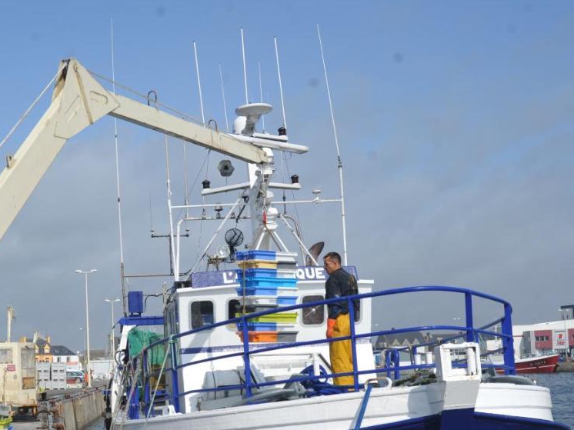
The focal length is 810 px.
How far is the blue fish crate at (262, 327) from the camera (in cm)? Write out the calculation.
Edges: (247, 326), (277, 327)
Physical size ≈ 31.3 cm
Apparent size = sqrt((277 - 247)^2 + (327 - 326)^2) = 30 px
Distance = focal length * physical size / apparent size = 810 * 31.3 / 30 = 845.1 cm
